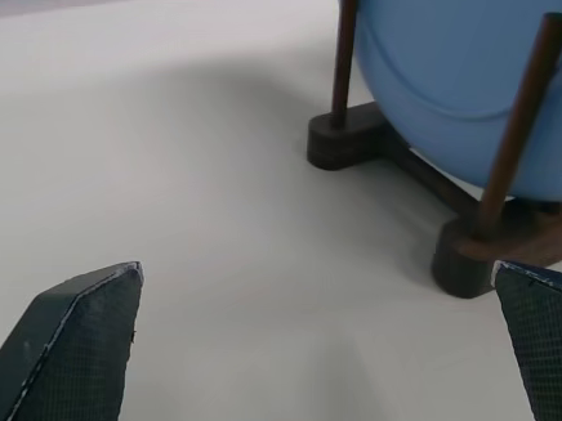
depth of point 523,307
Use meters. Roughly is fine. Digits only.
0.09

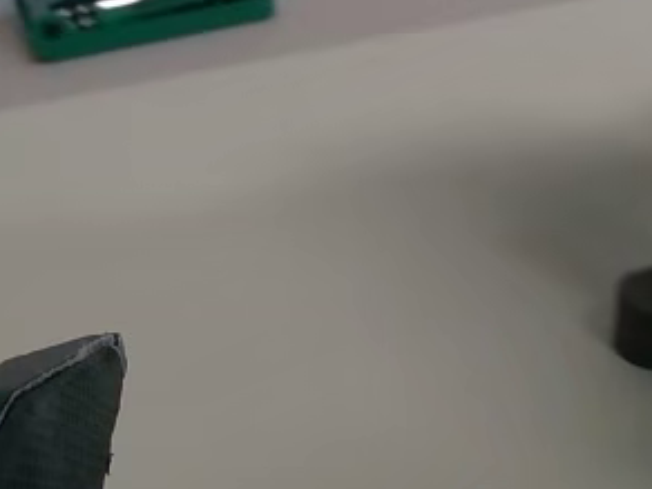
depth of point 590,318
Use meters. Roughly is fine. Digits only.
0.26

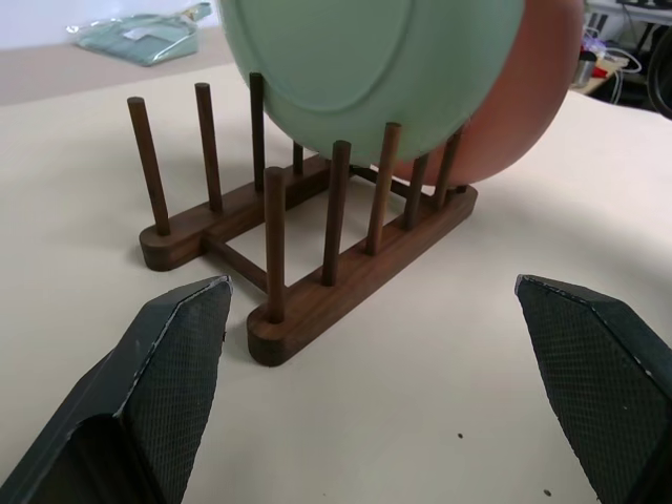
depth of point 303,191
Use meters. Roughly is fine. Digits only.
0.31

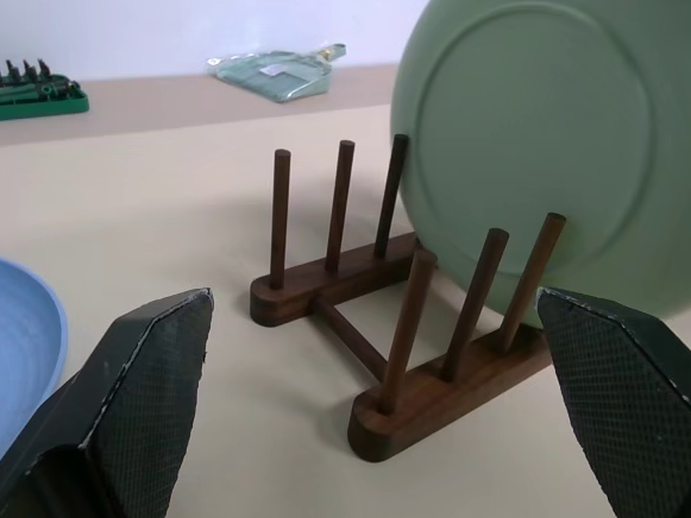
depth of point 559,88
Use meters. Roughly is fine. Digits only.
0.19

